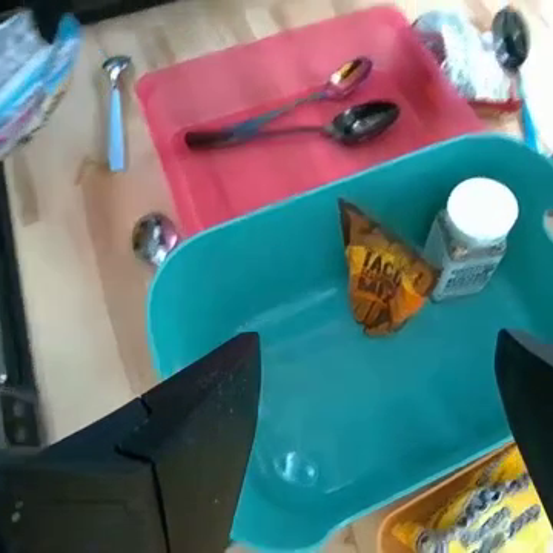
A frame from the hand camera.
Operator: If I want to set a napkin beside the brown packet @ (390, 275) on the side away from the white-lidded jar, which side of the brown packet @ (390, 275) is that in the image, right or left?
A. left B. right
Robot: A
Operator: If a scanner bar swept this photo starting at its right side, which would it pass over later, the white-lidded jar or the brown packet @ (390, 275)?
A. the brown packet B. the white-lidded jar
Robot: A
